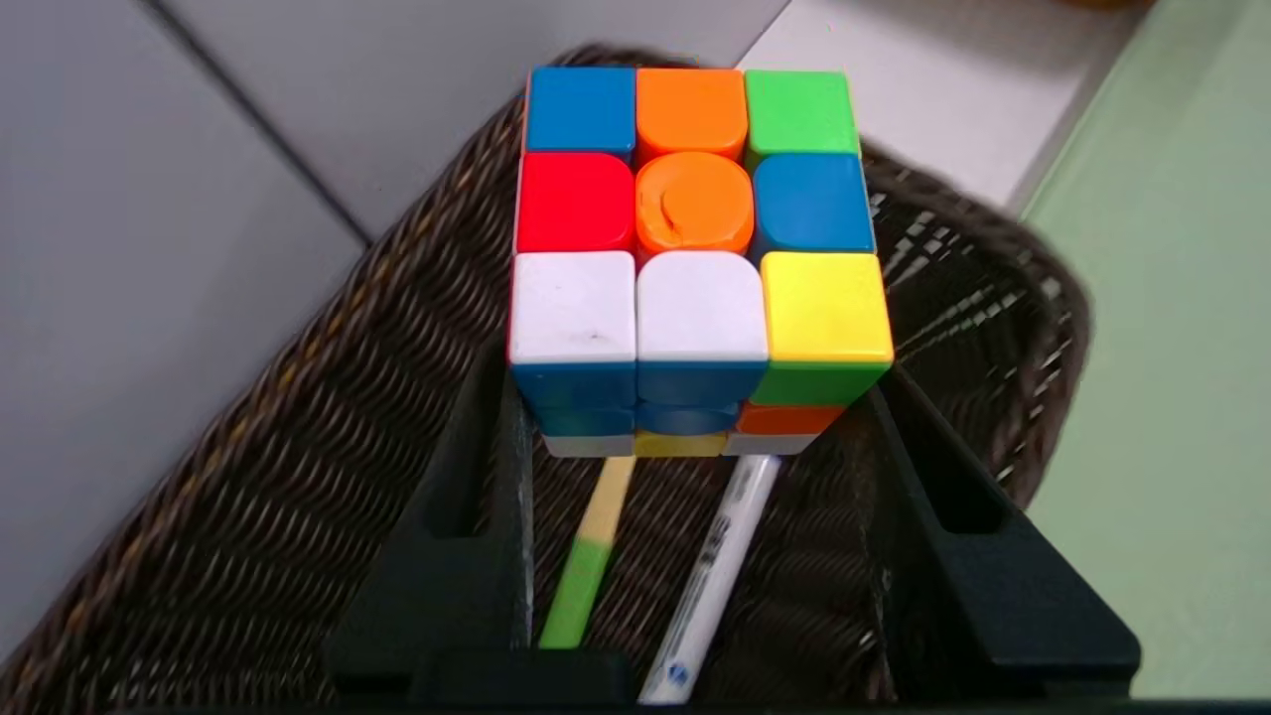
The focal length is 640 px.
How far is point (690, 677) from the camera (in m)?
0.220
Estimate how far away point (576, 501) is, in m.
0.260
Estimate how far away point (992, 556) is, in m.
0.083
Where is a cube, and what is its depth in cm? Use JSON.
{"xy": [822, 286], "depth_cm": 10.2}
